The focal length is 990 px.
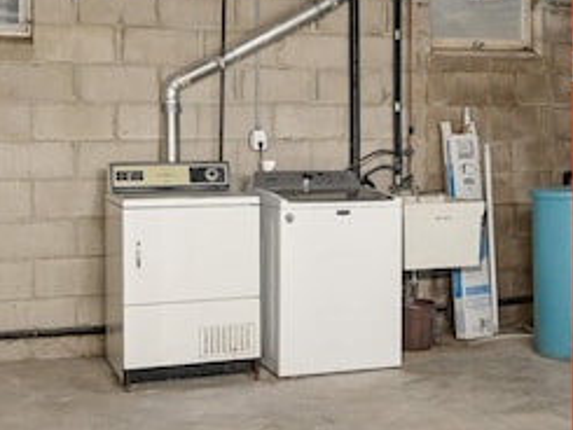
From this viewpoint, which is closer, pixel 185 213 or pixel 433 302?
pixel 185 213

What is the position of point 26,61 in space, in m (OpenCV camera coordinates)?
(-1.22, -0.73, 4.70)

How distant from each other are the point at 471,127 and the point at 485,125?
0.17m

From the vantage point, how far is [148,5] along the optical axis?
4.82m

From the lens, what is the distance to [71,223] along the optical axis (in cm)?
485

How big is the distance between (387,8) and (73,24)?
1.62 metres

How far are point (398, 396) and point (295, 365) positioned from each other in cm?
52

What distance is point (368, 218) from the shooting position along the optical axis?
451 cm

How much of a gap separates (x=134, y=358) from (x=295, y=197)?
1.00 m

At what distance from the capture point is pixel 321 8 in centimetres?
488

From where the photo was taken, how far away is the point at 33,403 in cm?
416

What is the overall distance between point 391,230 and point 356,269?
0.24m

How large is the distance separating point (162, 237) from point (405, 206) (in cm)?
126

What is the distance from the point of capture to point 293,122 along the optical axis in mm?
5099

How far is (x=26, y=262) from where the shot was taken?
480 cm

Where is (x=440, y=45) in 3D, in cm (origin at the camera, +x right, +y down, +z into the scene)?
(84, -92, 530)

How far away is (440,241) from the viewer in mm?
4946

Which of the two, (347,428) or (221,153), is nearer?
(347,428)

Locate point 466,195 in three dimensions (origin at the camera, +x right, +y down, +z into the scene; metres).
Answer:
(0.94, -0.11, 5.14)

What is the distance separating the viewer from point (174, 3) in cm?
485

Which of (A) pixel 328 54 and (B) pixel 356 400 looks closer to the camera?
(B) pixel 356 400
